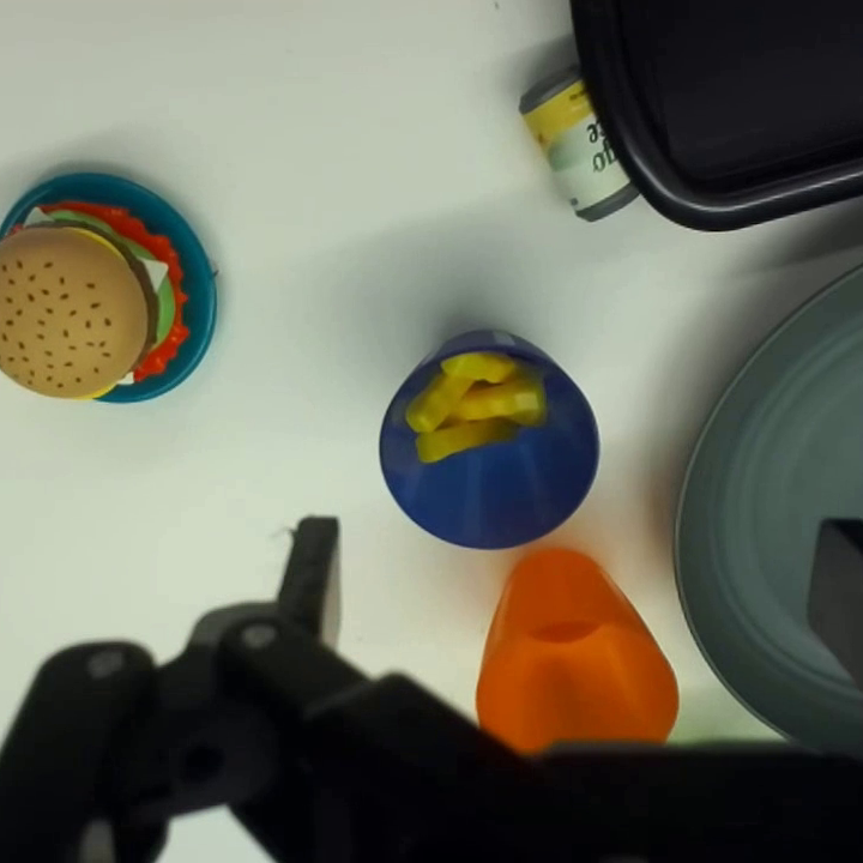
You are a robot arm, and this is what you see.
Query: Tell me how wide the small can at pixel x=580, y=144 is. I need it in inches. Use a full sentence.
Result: Edge to edge, the small can at pixel x=580, y=144 spans 0.9 inches.
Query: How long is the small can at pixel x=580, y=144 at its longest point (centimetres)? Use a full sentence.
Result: Physically, the small can at pixel x=580, y=144 is about 5.4 centimetres in length.
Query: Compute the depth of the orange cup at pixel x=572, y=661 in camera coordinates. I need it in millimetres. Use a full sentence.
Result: Along the camera's viewing axis, the orange cup at pixel x=572, y=661 is 418 millimetres out.
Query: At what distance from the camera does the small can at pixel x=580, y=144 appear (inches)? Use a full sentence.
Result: The z-distance from the camera to the small can at pixel x=580, y=144 is 12.7 inches.
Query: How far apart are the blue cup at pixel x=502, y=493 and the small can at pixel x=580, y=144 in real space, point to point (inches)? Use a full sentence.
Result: From the blue cup at pixel x=502, y=493 to the small can at pixel x=580, y=144 it is 5.4 inches.
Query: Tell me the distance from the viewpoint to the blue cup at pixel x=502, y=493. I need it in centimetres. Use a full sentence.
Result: The camera is separated from the blue cup at pixel x=502, y=493 by 35.6 centimetres.
